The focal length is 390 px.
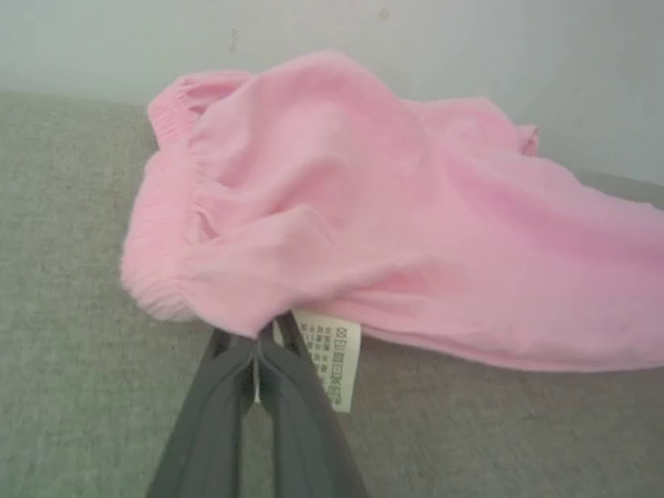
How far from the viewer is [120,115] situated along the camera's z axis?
20.4 centimetres

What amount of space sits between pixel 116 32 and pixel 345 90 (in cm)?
23.7

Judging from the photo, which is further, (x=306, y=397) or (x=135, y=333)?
(x=135, y=333)

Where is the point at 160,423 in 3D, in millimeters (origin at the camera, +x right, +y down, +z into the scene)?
(-46, 47, 102)

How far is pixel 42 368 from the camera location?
0.10 metres

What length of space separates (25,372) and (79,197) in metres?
0.08

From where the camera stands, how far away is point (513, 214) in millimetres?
192

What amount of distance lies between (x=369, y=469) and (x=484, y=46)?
403 mm

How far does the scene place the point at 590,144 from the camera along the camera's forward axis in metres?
0.56

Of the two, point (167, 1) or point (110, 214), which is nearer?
point (110, 214)

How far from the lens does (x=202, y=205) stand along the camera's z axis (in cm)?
12.0

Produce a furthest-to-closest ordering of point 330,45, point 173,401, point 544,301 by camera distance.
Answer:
point 330,45 > point 544,301 > point 173,401

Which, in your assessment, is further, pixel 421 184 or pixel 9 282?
pixel 421 184

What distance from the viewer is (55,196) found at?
142 mm

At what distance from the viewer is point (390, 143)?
19.2cm

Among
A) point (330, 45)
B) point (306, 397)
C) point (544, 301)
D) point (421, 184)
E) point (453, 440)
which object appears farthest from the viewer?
point (330, 45)

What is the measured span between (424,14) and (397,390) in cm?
33.7

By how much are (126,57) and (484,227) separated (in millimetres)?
308

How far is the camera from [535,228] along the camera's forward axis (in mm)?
194

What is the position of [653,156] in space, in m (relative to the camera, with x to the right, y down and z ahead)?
(0.461, -0.135, 0.618)

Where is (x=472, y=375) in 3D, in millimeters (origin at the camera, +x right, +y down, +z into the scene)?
(51, 47, 156)

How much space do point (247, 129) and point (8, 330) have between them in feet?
0.34

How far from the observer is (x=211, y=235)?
0.12m
